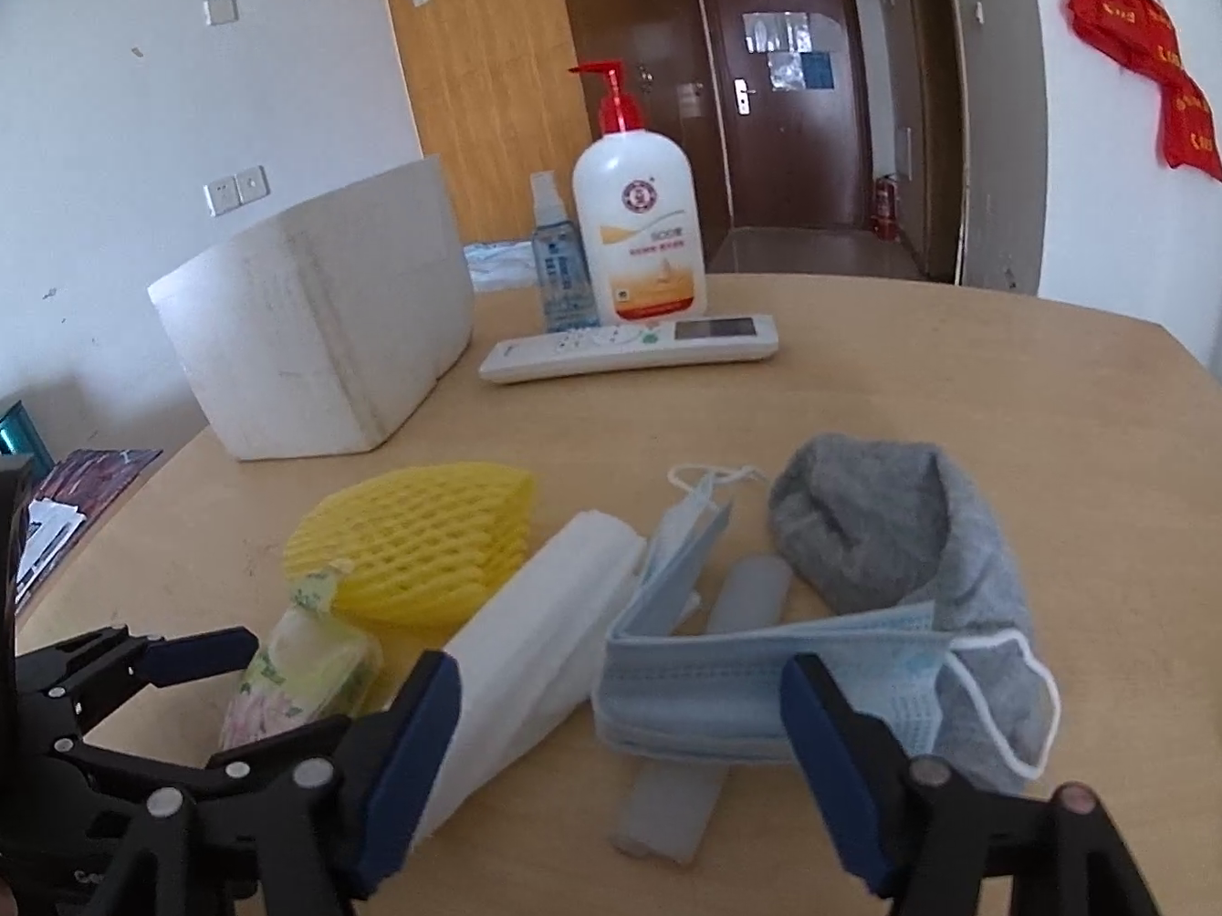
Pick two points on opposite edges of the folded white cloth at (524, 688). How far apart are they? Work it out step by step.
True span ≈ 4.0 cm
Opposite edges: (463, 628), (560, 723)
Apparent span = √((560 - 463)² + (723 - 628)²) = 136 px
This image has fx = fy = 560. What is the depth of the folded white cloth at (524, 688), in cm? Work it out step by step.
Distance from the camera = focal length × true span / apparent span = 560 × 4.0 / 136 = 16.5 cm
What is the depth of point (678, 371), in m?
0.332
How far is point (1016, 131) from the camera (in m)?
1.009
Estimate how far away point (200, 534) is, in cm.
29.4
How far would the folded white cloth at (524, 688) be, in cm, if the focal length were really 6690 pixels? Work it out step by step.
Distance from the camera = focal length × true span / apparent span = 6690 × 4.0 / 136 = 196.8 cm
